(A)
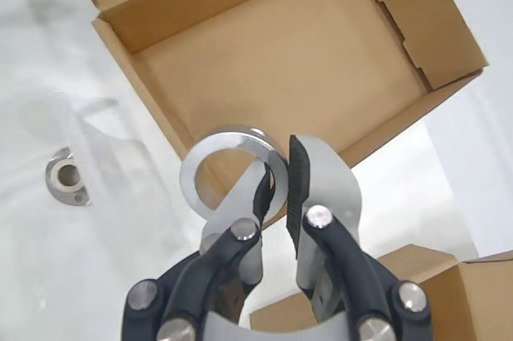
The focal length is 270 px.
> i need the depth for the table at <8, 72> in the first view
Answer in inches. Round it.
9
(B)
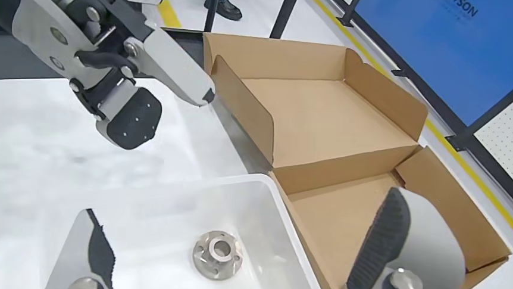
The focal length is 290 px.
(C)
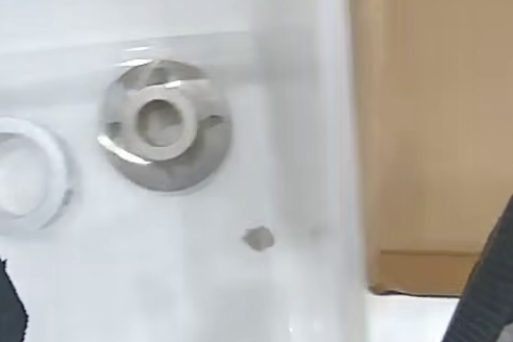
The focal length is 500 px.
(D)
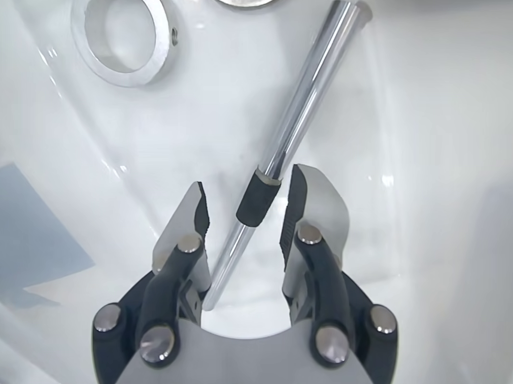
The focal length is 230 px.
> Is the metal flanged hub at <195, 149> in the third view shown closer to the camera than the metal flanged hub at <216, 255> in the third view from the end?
Yes
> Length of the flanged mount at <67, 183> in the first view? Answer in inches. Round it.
2
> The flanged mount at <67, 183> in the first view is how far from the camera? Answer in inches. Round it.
10
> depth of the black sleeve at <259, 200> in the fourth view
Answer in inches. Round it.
6
